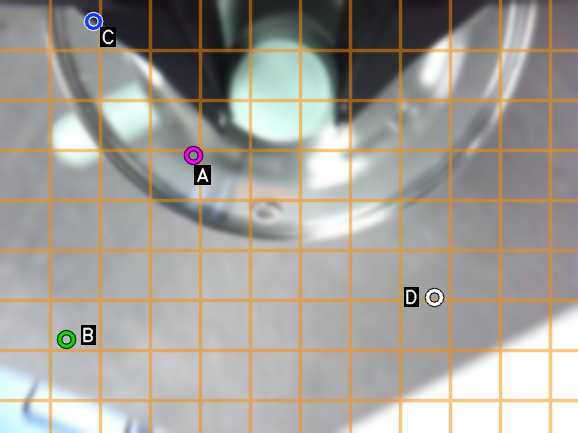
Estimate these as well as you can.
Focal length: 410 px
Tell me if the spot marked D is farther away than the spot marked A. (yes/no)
yes

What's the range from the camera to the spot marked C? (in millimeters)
70

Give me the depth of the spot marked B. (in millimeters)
574

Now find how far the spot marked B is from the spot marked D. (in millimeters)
494

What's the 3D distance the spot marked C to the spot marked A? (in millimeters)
100

